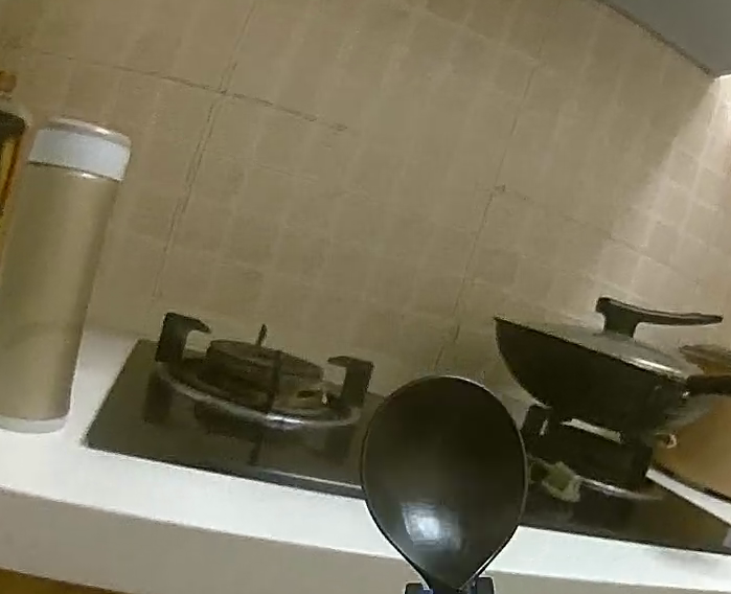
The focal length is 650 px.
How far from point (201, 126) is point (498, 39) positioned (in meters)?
0.474

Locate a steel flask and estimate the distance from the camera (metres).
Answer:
(50, 276), 0.386 metres

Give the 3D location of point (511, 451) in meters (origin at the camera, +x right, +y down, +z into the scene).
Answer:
(0.030, 0.032, 0.128)

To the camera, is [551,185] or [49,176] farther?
[551,185]

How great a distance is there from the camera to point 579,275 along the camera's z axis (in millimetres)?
1046

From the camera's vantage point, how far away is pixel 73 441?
0.388m

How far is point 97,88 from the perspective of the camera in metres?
0.828

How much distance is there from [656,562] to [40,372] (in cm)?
50.4

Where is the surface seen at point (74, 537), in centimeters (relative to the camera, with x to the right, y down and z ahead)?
(-16.3, 12.0, 30.8)

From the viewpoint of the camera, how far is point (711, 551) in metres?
0.542

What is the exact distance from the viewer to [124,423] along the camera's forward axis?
450mm

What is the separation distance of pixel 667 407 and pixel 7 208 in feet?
2.888

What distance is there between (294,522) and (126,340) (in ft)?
1.592

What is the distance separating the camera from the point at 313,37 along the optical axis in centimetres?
89.9

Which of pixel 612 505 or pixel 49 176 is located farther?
pixel 612 505

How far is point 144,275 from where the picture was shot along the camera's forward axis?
2.866 ft

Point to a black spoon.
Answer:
(444, 475)

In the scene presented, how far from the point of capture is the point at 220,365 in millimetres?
625
